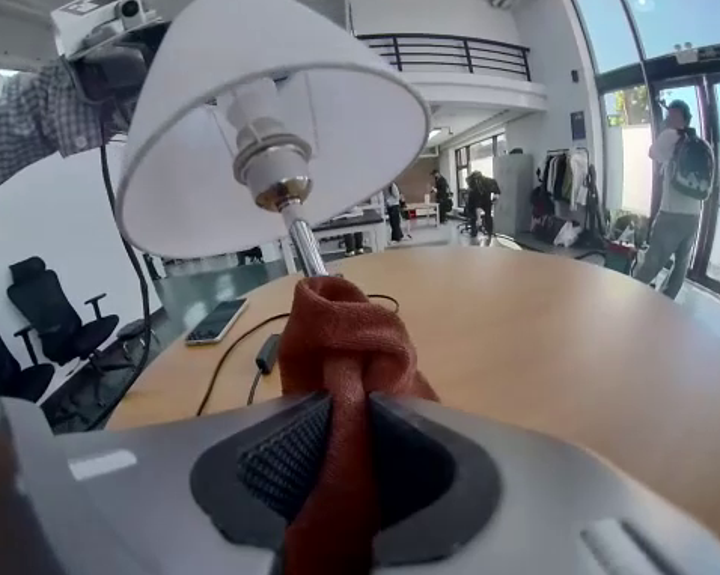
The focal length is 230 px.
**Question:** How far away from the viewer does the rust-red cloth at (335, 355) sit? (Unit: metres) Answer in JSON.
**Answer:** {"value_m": 0.107}

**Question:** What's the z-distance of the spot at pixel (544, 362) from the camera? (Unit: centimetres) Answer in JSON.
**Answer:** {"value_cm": 22.1}

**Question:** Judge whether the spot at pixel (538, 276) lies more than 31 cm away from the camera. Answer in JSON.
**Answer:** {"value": true}

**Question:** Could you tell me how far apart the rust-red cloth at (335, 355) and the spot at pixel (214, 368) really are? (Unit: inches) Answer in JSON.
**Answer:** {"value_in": 11.3}

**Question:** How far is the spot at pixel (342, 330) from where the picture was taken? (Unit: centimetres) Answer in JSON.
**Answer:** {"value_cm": 10.7}

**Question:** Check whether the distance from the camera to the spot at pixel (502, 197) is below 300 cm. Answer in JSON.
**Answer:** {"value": false}

